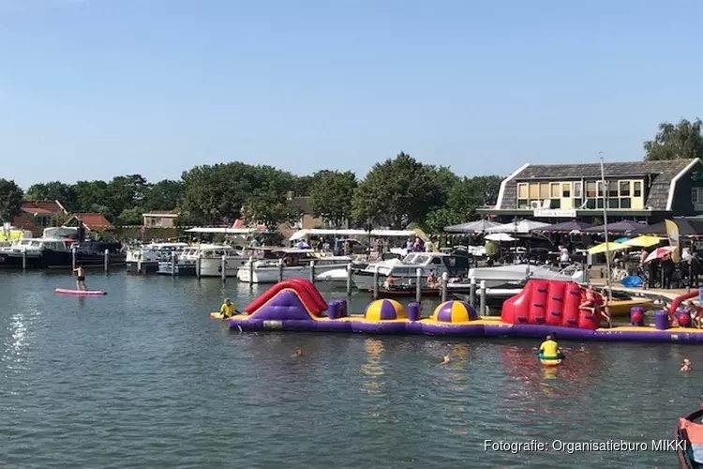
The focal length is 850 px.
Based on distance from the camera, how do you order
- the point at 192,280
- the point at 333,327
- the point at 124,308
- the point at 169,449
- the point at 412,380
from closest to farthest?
1. the point at 169,449
2. the point at 412,380
3. the point at 333,327
4. the point at 124,308
5. the point at 192,280

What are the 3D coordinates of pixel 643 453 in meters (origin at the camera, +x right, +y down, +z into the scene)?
(5.98, 4.48, 17.50)

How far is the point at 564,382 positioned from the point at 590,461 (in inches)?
271

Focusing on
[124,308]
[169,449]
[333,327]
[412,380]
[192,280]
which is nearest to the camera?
[169,449]

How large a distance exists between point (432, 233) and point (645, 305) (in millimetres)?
41380

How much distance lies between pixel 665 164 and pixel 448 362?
43067 millimetres

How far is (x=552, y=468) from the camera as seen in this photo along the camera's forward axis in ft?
55.0

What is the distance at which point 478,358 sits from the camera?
89.5 feet

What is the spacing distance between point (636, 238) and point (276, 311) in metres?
23.7

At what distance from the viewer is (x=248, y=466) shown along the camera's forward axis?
1686 centimetres

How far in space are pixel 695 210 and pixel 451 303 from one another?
119ft

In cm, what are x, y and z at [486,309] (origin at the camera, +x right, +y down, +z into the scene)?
(585, 322, 3688)

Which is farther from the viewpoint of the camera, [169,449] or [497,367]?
[497,367]

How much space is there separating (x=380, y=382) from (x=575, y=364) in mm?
6439

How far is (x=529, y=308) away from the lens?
99.7 feet

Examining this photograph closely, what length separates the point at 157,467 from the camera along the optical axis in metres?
16.8

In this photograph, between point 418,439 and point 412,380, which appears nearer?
point 418,439

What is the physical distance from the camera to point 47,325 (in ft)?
116

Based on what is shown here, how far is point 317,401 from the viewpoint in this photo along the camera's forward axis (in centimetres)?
2170

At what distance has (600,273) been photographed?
4778cm

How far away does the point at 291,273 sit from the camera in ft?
178

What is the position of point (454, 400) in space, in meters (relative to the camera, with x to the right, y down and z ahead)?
(2.63, 4.24, 21.92)

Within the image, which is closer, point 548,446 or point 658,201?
point 548,446
